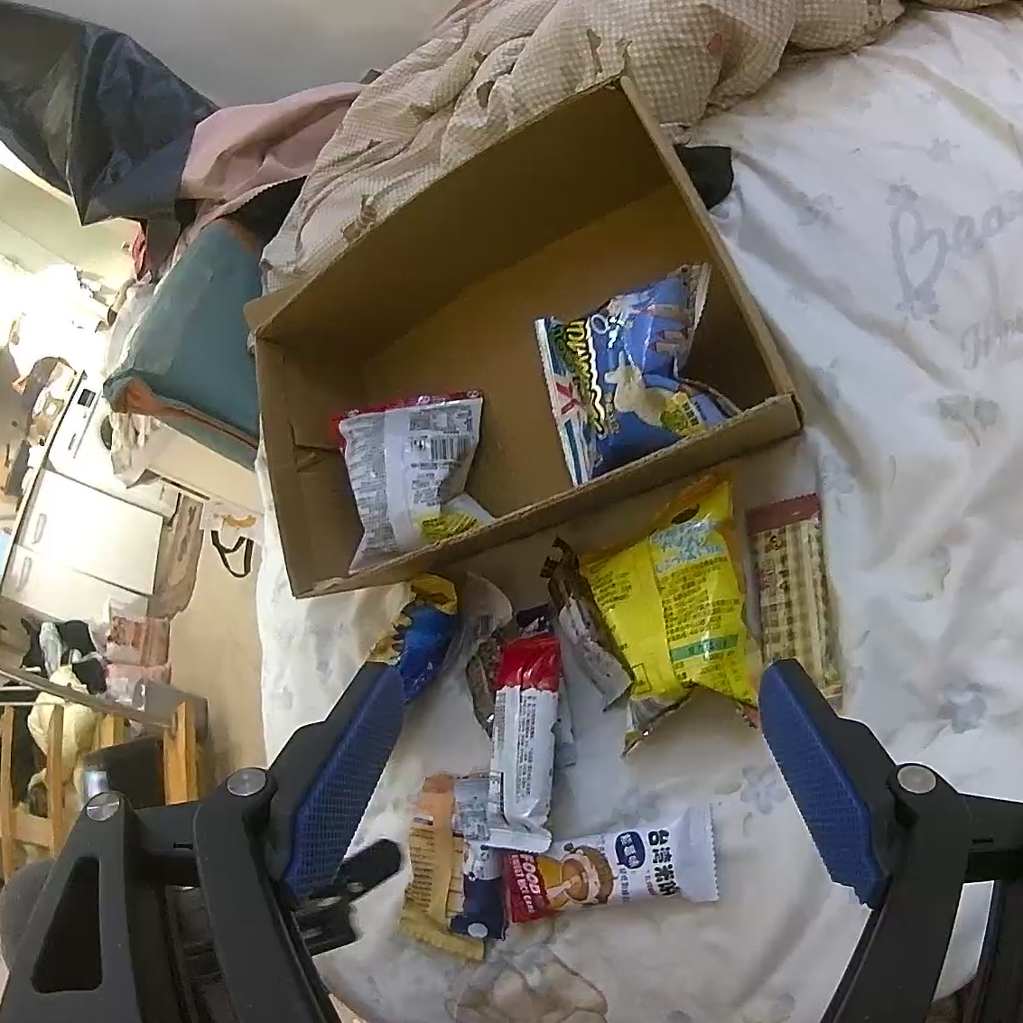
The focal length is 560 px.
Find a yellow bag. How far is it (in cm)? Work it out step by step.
Location: (671, 591)
Edges: (609, 627), (744, 599)
Size in the image = √((744 − 609)² + (627 − 599)²) = 138 px
True size ≈ 5.5 cm
Distance from the camera = focal length × true size / size in the image = 560 × 5.5 / 138 = 22.3 cm
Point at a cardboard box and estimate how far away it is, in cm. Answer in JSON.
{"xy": [581, 209], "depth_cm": 29.5}
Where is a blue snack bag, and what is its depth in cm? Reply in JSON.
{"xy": [620, 395], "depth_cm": 24.3}
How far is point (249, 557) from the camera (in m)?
1.324
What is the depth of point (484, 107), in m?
0.456
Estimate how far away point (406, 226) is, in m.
0.264
